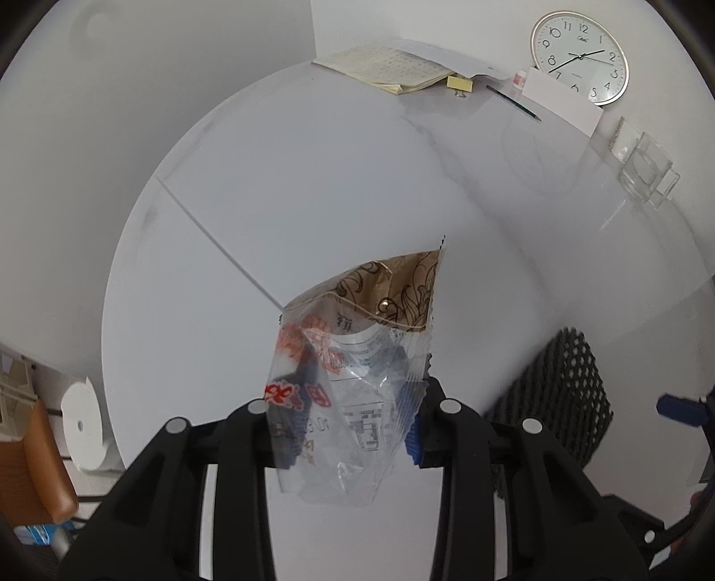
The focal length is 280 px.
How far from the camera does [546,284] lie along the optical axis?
0.218 metres

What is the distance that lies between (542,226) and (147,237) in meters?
0.467

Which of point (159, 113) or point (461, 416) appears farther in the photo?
point (159, 113)

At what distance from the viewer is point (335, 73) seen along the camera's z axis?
0.446 m

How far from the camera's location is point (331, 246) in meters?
0.243

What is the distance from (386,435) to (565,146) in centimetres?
55.1

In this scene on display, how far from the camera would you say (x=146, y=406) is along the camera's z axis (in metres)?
0.180

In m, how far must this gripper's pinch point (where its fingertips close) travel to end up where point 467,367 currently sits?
0.110

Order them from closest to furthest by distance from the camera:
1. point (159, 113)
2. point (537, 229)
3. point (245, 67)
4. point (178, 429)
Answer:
point (178, 429)
point (537, 229)
point (159, 113)
point (245, 67)

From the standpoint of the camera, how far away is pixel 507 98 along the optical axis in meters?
0.403

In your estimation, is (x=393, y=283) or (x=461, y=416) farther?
(x=393, y=283)

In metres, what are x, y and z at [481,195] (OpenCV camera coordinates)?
(0.144, -0.106, 0.269)

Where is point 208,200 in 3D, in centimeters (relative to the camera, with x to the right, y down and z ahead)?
(-17.1, -10.7, 28.2)

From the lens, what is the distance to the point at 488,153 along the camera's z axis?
1.007 feet

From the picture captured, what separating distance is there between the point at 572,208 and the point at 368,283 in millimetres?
348

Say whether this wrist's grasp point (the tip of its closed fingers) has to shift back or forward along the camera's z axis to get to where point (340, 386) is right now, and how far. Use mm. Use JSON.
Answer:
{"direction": "back", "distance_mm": 48}

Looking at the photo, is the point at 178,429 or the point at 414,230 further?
the point at 414,230

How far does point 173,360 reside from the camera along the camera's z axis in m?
0.200

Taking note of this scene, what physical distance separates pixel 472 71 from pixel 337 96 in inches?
10.53

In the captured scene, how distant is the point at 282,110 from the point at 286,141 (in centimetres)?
10.9

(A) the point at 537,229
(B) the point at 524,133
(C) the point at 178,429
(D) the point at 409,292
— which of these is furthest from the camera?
(B) the point at 524,133

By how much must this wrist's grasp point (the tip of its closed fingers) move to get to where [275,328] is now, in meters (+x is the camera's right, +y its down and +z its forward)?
(-0.061, -0.004, 0.081)

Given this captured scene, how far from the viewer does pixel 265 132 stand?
13.39 inches

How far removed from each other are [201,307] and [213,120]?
1.248 feet

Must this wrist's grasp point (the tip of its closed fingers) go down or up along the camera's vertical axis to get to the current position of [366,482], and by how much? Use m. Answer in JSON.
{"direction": "down", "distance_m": 0.032}

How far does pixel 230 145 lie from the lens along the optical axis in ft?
1.091

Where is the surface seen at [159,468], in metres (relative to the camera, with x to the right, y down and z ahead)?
(-0.051, 0.047, 0.047)
